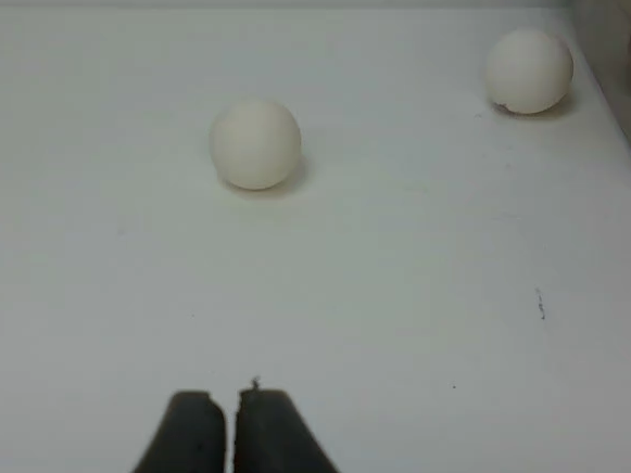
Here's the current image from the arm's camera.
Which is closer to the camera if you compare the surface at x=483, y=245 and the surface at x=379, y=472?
the surface at x=379, y=472
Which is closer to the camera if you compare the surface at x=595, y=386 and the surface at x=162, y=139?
the surface at x=595, y=386
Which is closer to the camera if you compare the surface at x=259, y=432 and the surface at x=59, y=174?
the surface at x=259, y=432
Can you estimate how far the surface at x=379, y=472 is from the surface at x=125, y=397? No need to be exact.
approximately 88 millimeters
